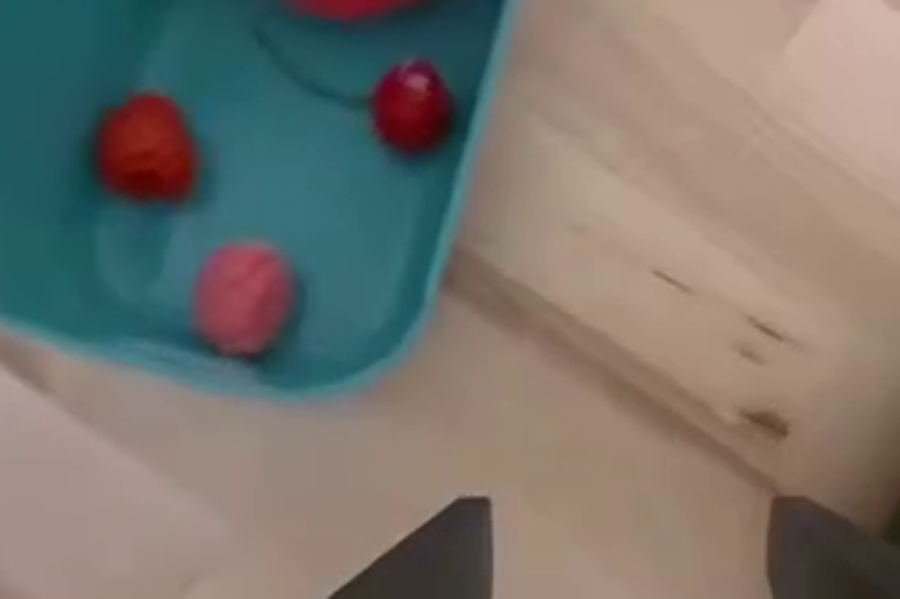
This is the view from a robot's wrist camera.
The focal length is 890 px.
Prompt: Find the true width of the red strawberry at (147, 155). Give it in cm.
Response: 2.3 centimeters

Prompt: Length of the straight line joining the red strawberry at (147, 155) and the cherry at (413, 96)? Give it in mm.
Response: 68 millimeters

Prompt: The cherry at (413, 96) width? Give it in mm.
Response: 21 millimeters

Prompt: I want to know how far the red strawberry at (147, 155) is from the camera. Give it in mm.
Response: 219 millimeters

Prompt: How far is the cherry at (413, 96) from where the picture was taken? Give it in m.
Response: 0.227 meters

